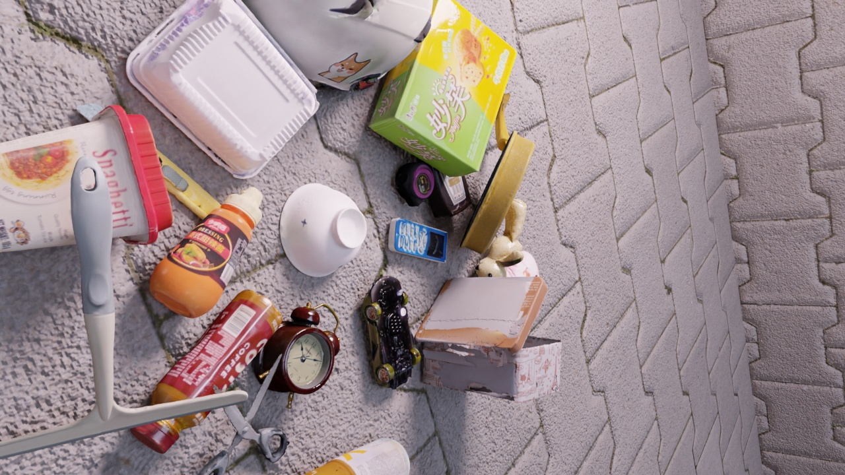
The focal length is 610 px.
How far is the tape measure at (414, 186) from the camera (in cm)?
88.4
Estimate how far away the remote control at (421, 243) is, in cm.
90.0
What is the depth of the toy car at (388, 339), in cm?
82.9
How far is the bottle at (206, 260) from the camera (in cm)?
61.4
